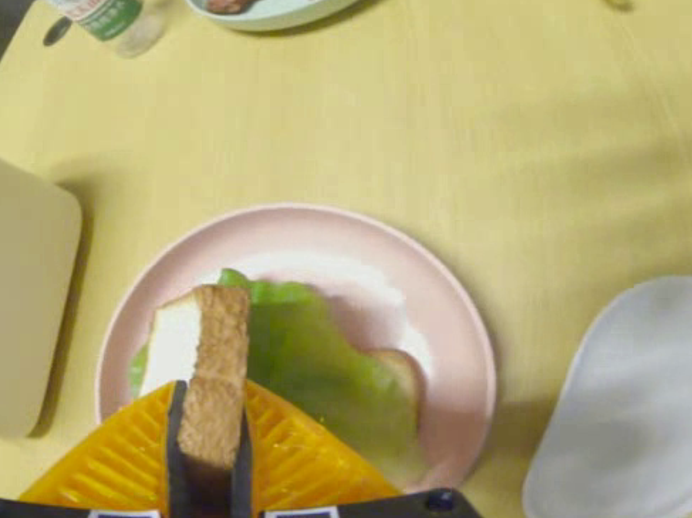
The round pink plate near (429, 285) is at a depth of 0.216 m.
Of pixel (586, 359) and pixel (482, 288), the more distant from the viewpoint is pixel (482, 288).
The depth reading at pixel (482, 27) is 0.260 m.
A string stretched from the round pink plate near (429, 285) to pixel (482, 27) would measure 0.193 m.
